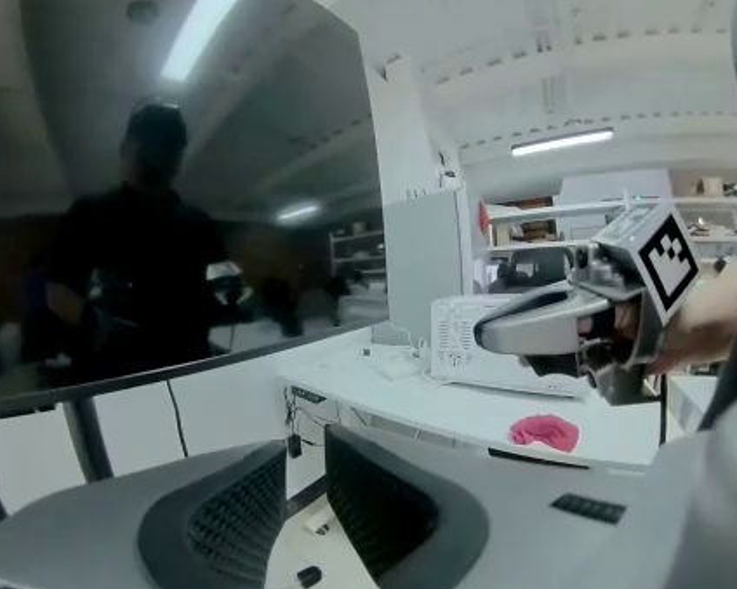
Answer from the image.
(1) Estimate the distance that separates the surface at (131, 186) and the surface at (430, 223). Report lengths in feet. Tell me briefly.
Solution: About 4.1 feet apart.
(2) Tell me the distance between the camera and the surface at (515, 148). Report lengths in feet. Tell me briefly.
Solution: 10.0 feet, roughly.
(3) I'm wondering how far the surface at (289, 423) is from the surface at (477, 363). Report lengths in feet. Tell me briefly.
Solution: About 2.4 feet.
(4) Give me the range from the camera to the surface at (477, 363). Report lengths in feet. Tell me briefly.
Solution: Somewhere near 2.5 feet.
